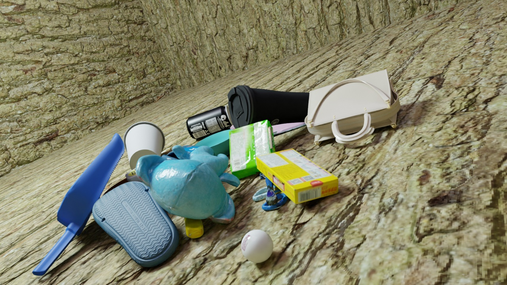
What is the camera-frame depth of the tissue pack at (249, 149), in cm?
75.3
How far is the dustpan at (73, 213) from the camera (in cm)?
72.2
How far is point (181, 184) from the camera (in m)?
0.576
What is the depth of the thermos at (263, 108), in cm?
86.7
